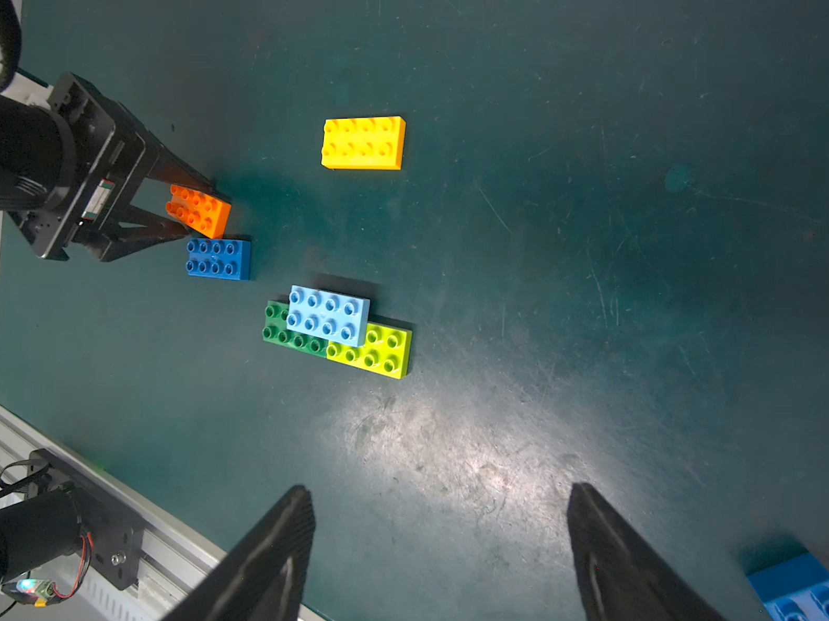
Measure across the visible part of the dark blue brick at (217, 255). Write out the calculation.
True size ≈ 3.2 cm
Endpoints: (217, 278), (218, 240)
Size in the image = sqrt((218 - 217)^2 + (278 - 240)^2) = 38 px
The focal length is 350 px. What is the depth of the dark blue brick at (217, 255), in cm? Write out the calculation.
Distance from the camera = focal length * true size / size in the image = 350 * 3.2 / 38 = 29.5 cm
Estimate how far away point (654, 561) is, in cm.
6.6
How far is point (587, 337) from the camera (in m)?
0.217
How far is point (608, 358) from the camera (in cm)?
21.2
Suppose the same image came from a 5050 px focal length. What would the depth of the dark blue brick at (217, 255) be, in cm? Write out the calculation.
Distance from the camera = focal length * true size / size in the image = 5050 * 3.2 / 38 = 425.3 cm
